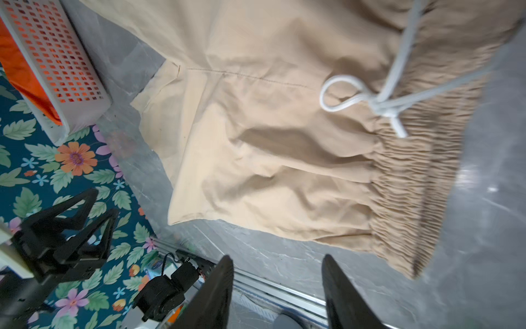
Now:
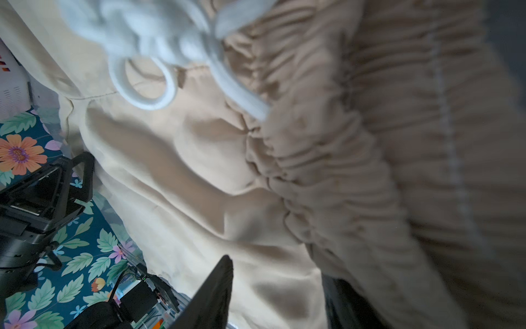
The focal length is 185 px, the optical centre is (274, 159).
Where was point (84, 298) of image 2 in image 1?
[123, 281]
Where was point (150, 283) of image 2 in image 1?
[193, 263]
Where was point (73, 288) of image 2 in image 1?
[115, 272]
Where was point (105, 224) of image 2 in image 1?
[140, 219]
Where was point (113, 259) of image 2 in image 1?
[145, 249]
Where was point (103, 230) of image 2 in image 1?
[138, 224]
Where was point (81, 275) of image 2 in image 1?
[122, 262]
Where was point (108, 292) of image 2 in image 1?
[142, 277]
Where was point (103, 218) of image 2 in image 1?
[138, 214]
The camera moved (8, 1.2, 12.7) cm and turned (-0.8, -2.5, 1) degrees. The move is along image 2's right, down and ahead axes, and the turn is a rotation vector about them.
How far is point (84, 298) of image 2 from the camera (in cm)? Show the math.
Same point in image 1: (123, 281)
Lens distortion: small, but non-square pixels can throw off triangulation
Depth ≈ 57.2 cm
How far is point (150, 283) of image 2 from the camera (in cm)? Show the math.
Same point in image 1: (193, 263)
Lens distortion: small, but non-square pixels can throw off triangulation
Depth ≈ 43.2 cm
